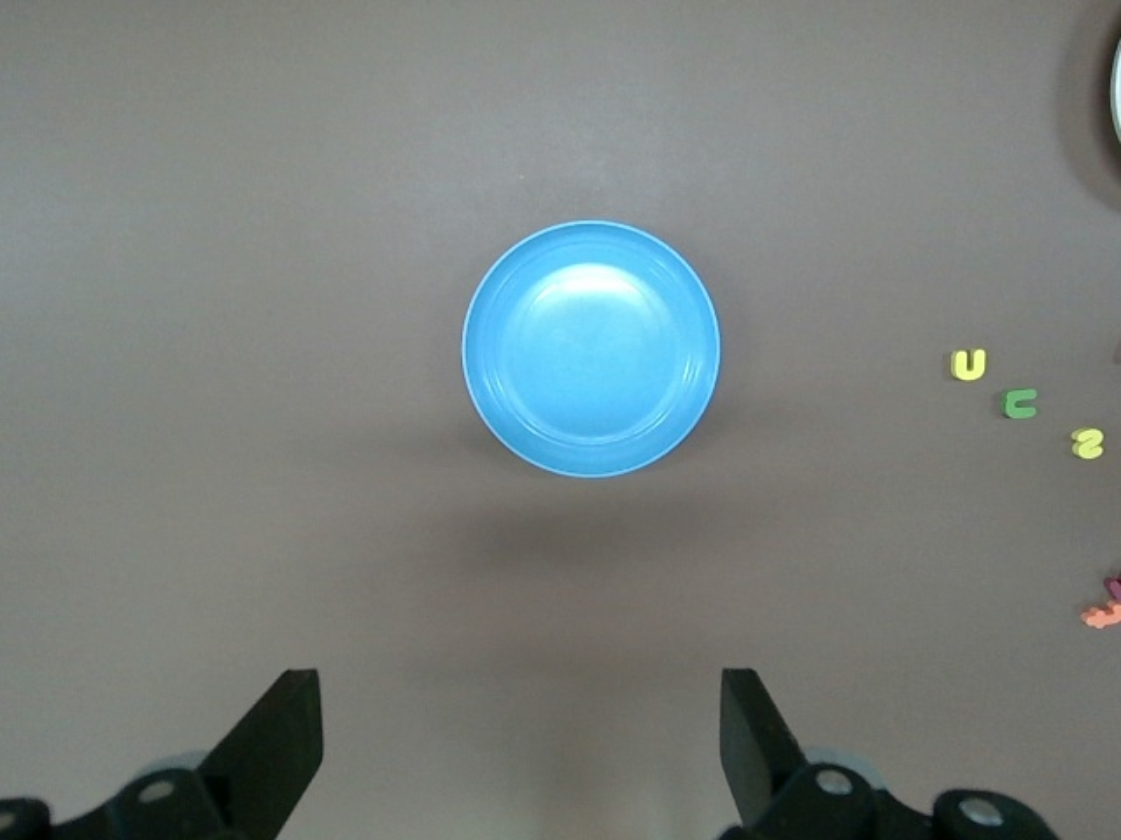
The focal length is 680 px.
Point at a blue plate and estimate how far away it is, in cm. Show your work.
Position in the image: (592, 345)
Endpoints: (461, 349), (720, 349)
Size in pixels = 720 - 461 = 259 px
True size ≈ 19.9 cm
Depth = focal length × true size / size in pixels = 680 × 19.9 / 259 = 52.2 cm
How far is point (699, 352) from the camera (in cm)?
52.8
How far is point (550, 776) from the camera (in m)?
0.627
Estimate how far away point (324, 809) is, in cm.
64.1
